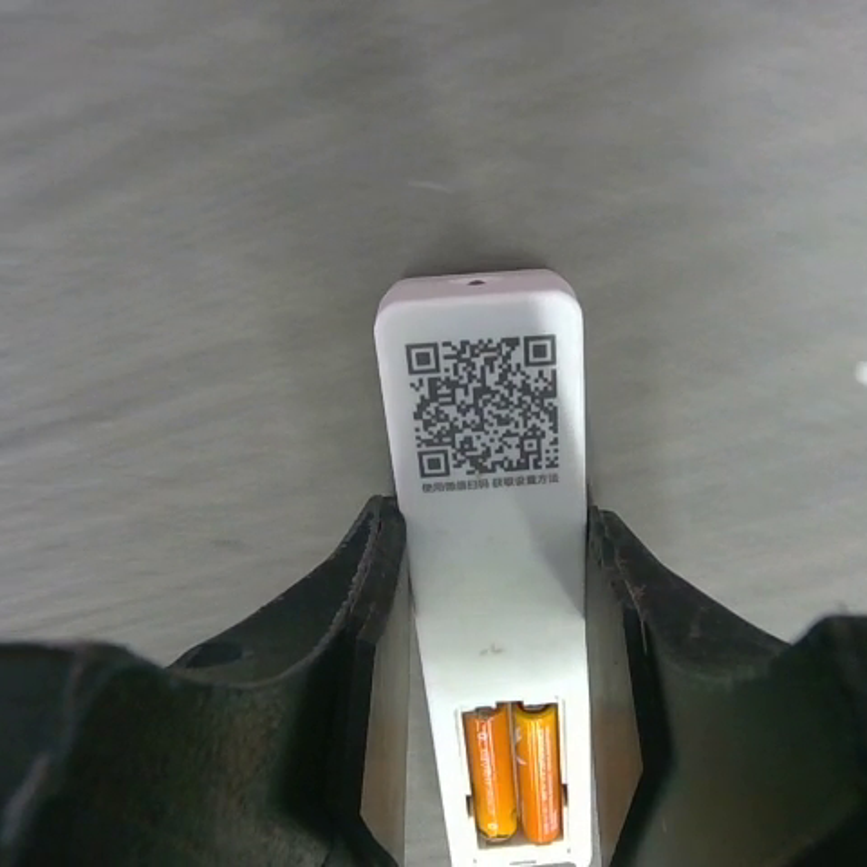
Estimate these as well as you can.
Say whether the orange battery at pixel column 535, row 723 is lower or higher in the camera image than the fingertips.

In the camera image, the orange battery at pixel column 535, row 723 appears lower than the fingertips.

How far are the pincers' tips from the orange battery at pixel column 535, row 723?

Distance is 4.6 cm.

